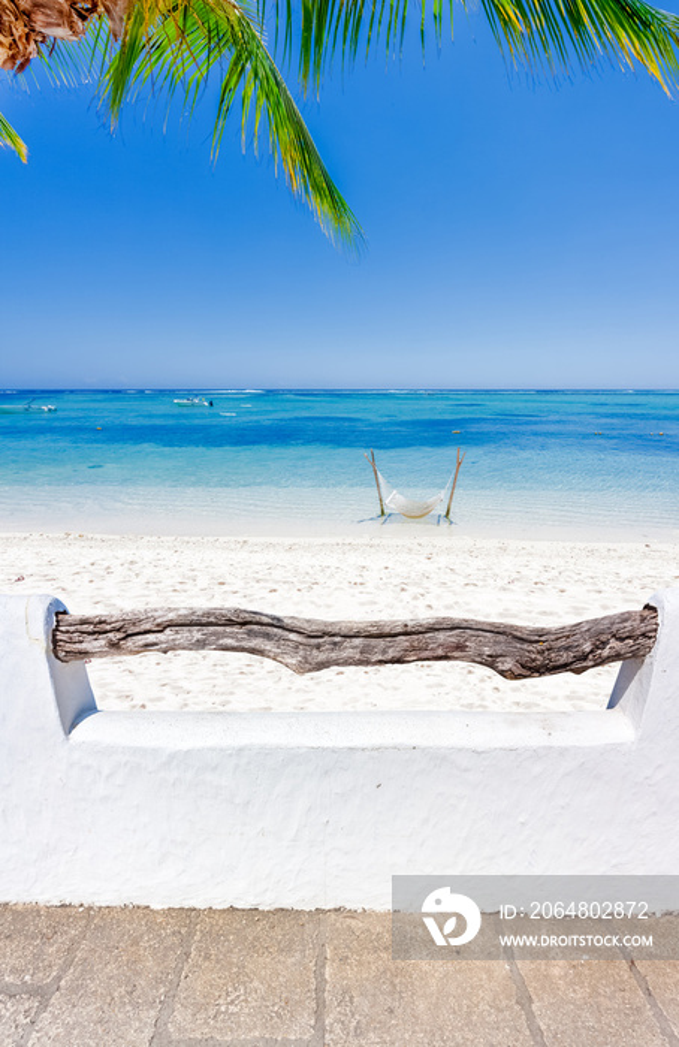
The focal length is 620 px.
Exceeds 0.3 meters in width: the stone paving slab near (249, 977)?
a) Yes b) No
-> a
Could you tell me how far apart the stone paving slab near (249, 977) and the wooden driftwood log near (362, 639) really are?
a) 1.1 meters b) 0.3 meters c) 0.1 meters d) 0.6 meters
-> a
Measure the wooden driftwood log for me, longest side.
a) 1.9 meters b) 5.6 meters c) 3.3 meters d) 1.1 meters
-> a
